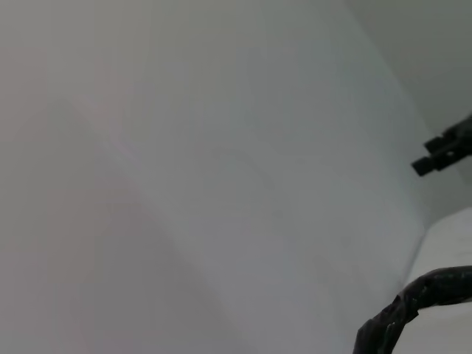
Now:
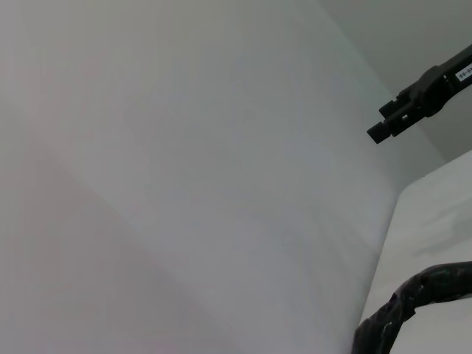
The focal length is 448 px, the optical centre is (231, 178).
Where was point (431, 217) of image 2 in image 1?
[461, 254]
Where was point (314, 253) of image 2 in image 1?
[341, 273]
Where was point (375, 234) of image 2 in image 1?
[402, 264]
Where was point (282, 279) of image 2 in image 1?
[308, 293]
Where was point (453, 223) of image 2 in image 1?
out of view
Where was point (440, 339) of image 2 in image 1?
out of view
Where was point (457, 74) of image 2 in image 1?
out of view
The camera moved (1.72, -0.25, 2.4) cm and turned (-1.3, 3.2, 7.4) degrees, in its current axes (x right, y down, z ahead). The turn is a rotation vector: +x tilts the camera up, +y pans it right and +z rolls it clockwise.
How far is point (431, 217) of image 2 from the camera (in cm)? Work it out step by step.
Match in image 1: (461, 254)
Lens distortion: small
Without the rotation = (461, 254) rotated by (1.3, -3.2, -7.4) degrees = (437, 214)
Disparity in x = 437 - 431 = 6 px, too small to triangulate
Depth: about 58.3 cm
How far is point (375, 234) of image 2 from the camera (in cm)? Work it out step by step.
Match in image 1: (402, 264)
Lens distortion: small
Without the rotation = (402, 264) rotated by (1.3, -3.2, -7.4) degrees = (382, 231)
Disparity in x = 382 - 375 = 7 px, too small to triangulate
Depth: about 62.1 cm
